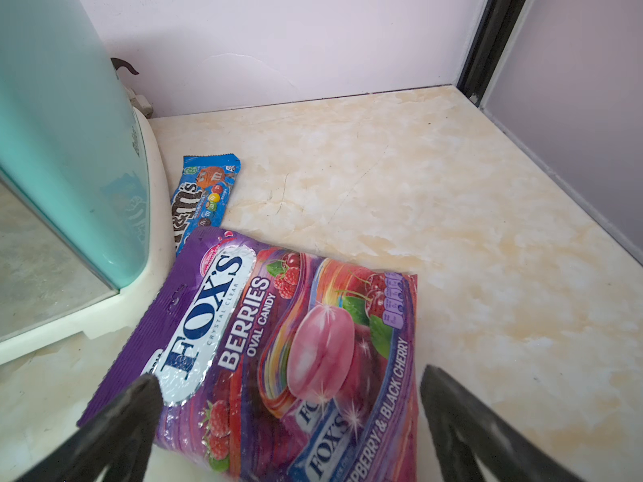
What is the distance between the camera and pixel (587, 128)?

approx. 0.309 metres

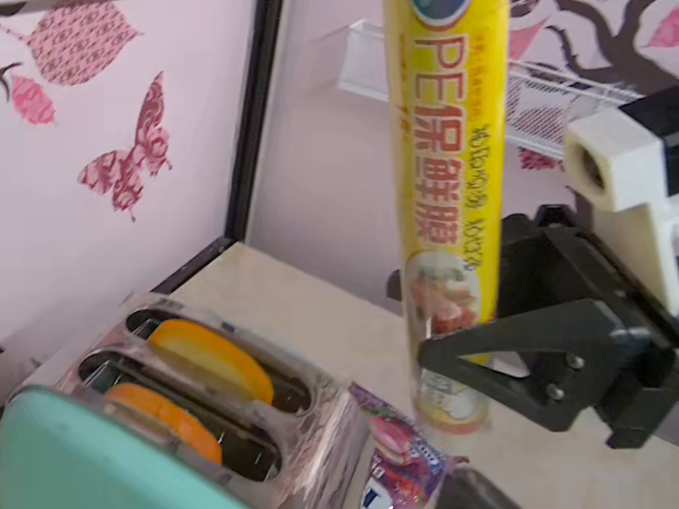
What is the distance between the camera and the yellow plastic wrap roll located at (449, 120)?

approx. 0.231 metres

